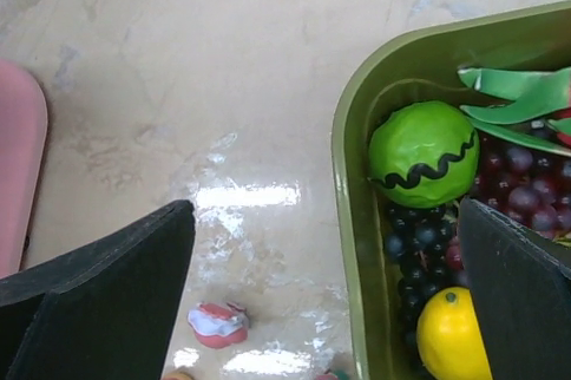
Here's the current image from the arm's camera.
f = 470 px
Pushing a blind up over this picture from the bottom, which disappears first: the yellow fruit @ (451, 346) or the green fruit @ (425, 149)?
the yellow fruit

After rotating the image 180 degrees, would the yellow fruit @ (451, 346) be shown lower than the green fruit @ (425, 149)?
no

